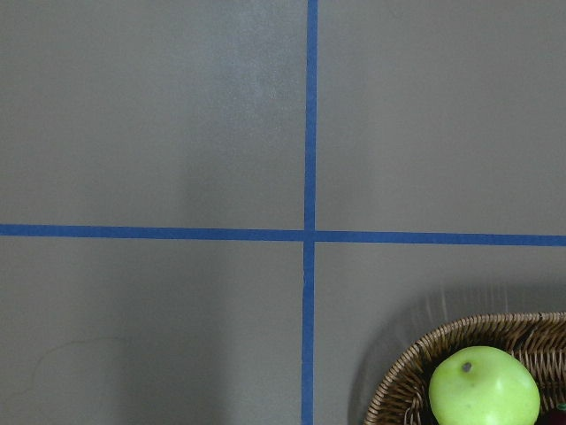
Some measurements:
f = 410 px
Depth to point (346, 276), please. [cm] 36.3 centimeters
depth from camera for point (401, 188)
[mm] 377 millimeters
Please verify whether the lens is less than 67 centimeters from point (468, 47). yep
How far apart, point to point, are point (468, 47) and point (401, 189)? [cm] 16.1 centimeters
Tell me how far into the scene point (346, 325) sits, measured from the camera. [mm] 357 millimeters
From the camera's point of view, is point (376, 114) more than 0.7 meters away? nope
